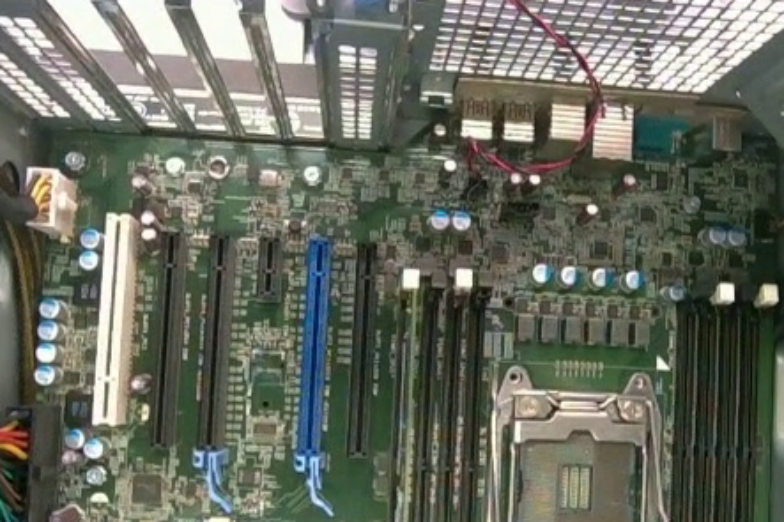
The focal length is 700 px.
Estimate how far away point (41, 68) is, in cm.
23.9
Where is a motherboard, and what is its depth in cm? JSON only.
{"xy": [351, 381], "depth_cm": 30.2}
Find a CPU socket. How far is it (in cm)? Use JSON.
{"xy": [576, 499], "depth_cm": 30.6}
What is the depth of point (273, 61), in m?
0.227
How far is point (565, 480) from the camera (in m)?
0.306
